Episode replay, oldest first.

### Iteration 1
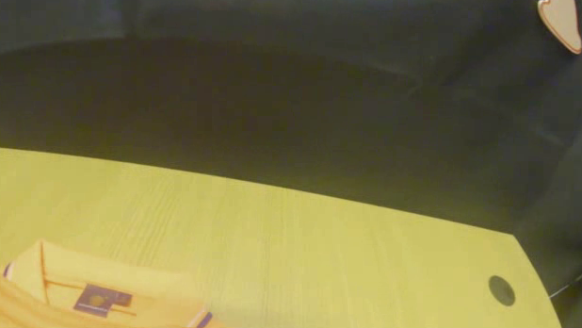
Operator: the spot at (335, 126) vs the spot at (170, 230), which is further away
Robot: My answer is the spot at (335, 126).

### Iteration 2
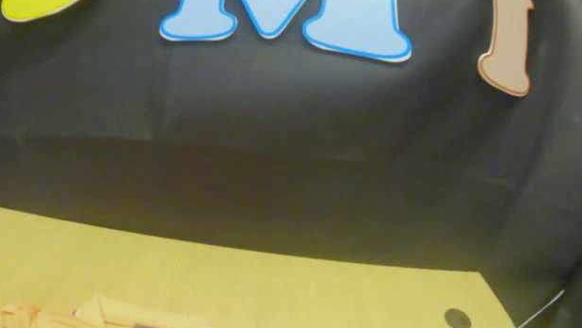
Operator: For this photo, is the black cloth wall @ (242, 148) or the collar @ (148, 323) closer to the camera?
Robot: That would be the collar.
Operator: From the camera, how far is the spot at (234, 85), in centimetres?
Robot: About 39.7 cm from the camera.
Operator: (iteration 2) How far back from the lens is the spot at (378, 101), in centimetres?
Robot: Roughly 41.3 cm from the viewpoint.
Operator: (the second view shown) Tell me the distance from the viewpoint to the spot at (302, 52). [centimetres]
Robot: Close to 39.2 cm.
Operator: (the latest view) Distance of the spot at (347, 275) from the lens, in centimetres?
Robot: I'd estimate 43.1 cm.
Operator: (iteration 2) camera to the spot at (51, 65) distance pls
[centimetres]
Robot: Somewhere near 35.9 cm.
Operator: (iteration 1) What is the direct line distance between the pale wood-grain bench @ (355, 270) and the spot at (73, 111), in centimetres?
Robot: I get 38.1 cm.
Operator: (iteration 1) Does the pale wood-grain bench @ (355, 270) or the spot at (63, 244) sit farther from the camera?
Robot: My answer is the pale wood-grain bench @ (355, 270).
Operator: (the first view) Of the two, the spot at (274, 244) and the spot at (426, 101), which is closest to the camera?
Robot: The spot at (274, 244) is nearer the lens.
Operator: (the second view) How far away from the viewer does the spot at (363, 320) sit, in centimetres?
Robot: It's 33.7 cm away.
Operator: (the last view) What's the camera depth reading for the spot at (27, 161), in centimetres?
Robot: Depth: 38.7 cm.
